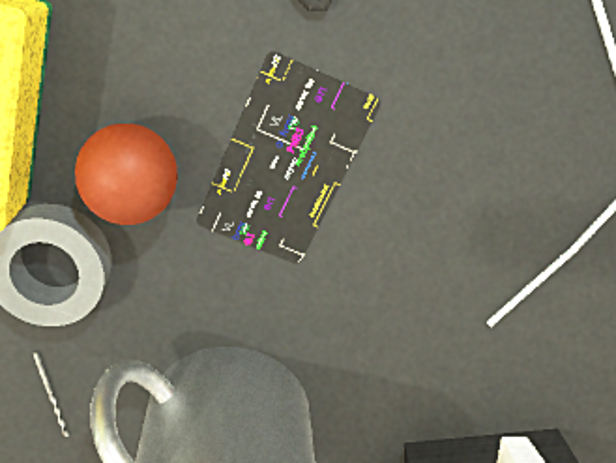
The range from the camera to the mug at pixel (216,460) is 0.276 meters.
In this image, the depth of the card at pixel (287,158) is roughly 0.321 meters.
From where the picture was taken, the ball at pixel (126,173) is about 0.276 meters away.
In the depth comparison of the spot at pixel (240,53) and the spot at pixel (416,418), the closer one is the spot at pixel (240,53).
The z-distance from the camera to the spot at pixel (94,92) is 0.304 meters.
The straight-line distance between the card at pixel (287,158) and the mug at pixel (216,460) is 0.134 meters.
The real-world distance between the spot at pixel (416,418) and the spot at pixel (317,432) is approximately 0.053 meters.
